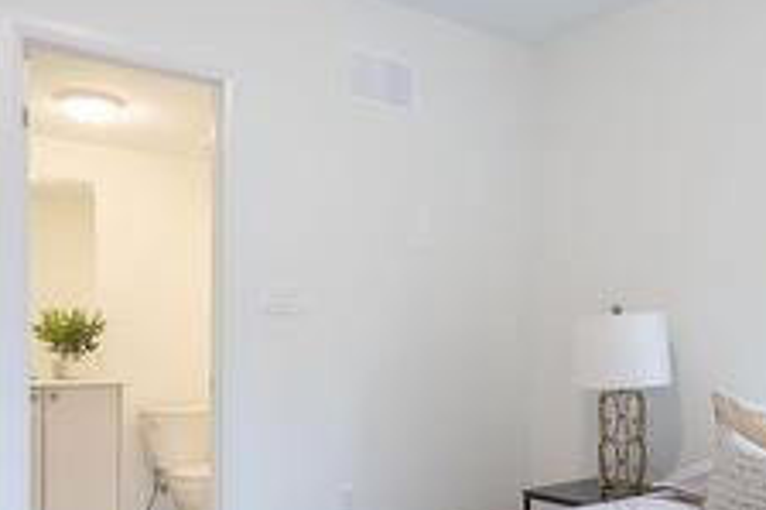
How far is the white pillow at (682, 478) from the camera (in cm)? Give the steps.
Edge pixels: (653, 486), (707, 486)
True size ~ 18.8 cm
Apparent size = 707 - 653 = 54 px
Focal length ~ 800 px
Depth = focal length * true size / apparent size = 800 * 18.8 / 54 = 278.5 cm
